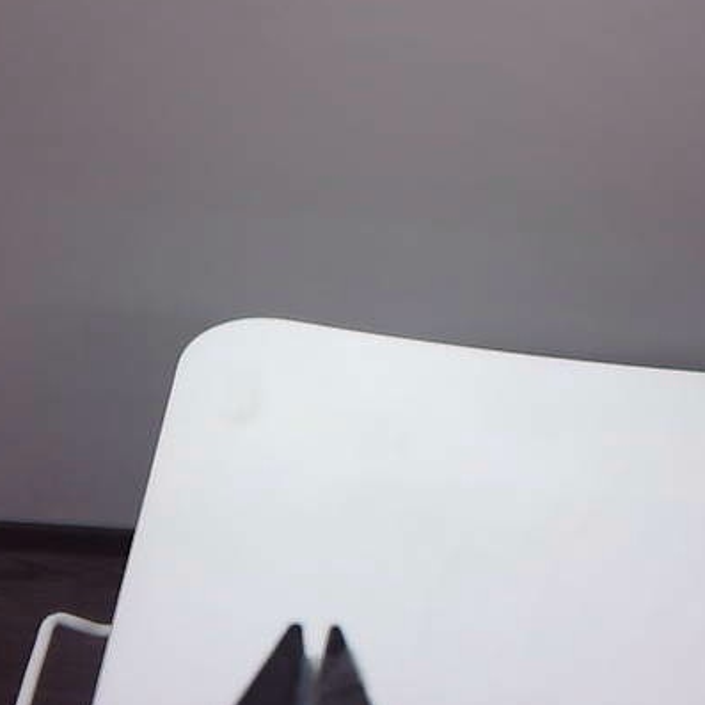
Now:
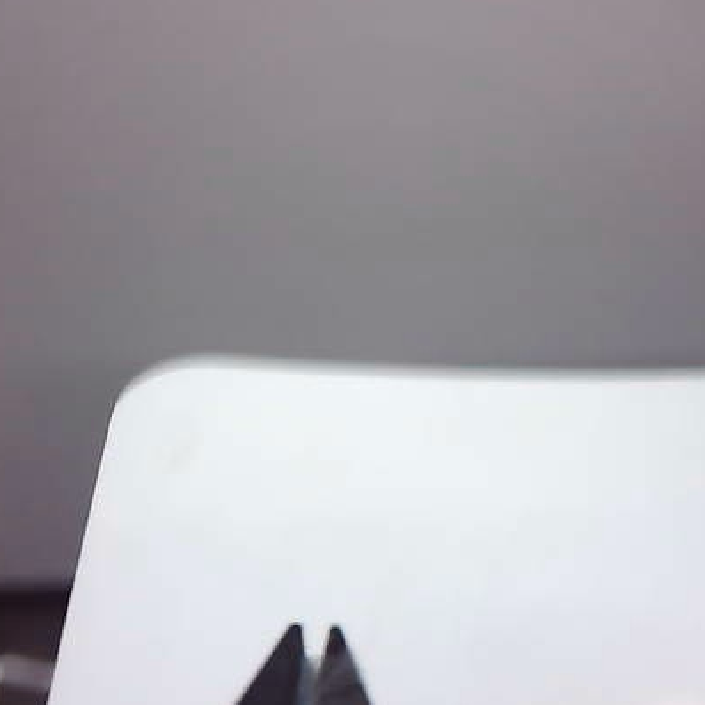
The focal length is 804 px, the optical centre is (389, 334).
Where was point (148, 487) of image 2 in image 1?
[217, 436]
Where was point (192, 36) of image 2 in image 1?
out of view
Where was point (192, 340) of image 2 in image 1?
[250, 291]
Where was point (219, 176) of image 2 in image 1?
[293, 128]
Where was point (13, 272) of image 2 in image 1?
[80, 207]
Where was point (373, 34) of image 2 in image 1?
out of view
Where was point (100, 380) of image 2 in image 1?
[155, 323]
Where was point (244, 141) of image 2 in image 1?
[322, 93]
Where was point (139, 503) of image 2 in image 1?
[208, 451]
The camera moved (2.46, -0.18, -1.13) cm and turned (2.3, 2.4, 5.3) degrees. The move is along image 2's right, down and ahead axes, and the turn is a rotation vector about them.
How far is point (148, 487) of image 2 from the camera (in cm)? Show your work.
Match in image 1: (217, 436)
Lens distortion: small
With the camera's turn undone = (217, 436) rotated by (-2.3, -2.4, -5.3) degrees = (192, 487)
Disparity in x = 192 - 148 = 44 px
Pixels from centre = 192 - 389 = -197 px
Depth = (focal length * move right - pixels from centre * move ahead) / disparity = (804 * 2.46 - (-197) * (-1.13)) / 44 = (1977.84 - 222.61) / 44 = 1755.23 / 44 = 39.9 cm
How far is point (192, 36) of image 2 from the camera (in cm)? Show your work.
Match in image 1: out of view, so can't triangulate
Estimated depth ~ 69.2 cm
